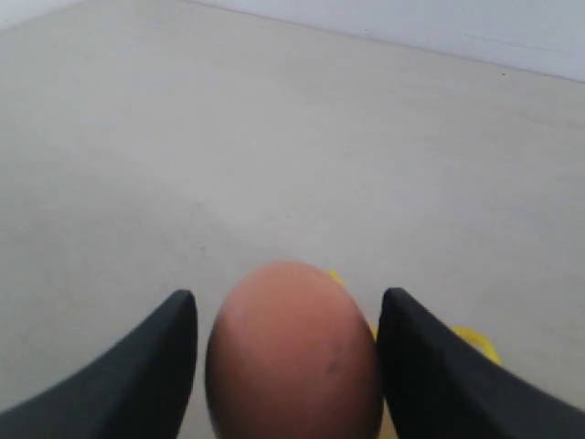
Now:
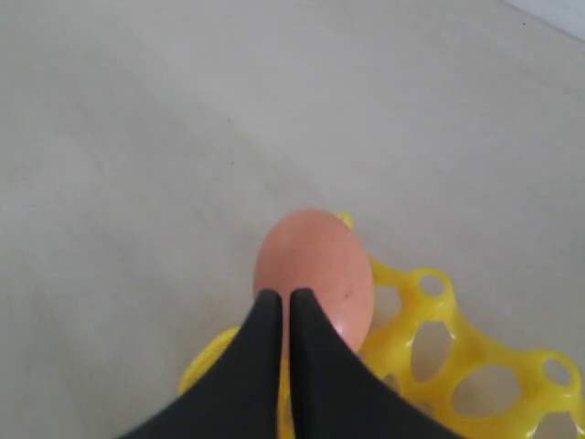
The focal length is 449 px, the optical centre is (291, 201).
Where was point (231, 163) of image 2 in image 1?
[203, 249]
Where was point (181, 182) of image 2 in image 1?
[144, 279]
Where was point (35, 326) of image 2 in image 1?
out of view
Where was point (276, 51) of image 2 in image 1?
[249, 136]
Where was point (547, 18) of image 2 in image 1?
[525, 68]
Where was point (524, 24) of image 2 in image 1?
[502, 77]
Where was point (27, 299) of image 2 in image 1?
out of view
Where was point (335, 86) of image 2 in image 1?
[314, 158]
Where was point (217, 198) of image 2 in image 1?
hidden
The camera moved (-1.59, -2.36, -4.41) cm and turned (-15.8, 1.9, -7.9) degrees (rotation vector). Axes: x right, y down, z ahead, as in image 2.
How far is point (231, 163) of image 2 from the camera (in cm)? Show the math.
Same point in image 1: (203, 249)
Lens distortion: small
With the camera's turn undone = (203, 249) rotated by (15.8, -1.9, 7.9) degrees = (189, 111)
Parallax in y = 111 - 163 = -52 px
Pixels from centre = 111 - 201 = -90 px
Depth = (focal length * move down - pixels from centre * move ahead) / parallax = (449 * (-2.36) - (-90) * (-4.41)) / (-52) = (-1059.64 - 396.9) / (-52) = -1456.54 / (-52) = 28.0 cm
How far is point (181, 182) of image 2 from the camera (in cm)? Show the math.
Same point in image 1: (144, 279)
Lens distortion: small
With the camera's turn undone = (144, 279) rotated by (15.8, -1.9, 7.9) degrees = (127, 133)
Parallax in x = 127 - 181 = -54 px
Pixels from centre = 127 - 291 = -164 px
Depth = (focal length * move right - pixels from centre * move ahead) / parallax = (449 * (-1.59) - (-164) * (-4.41)) / (-54) = (-713.91 - 723.24) / (-54) = -1437.15 / (-54) = 26.6 cm
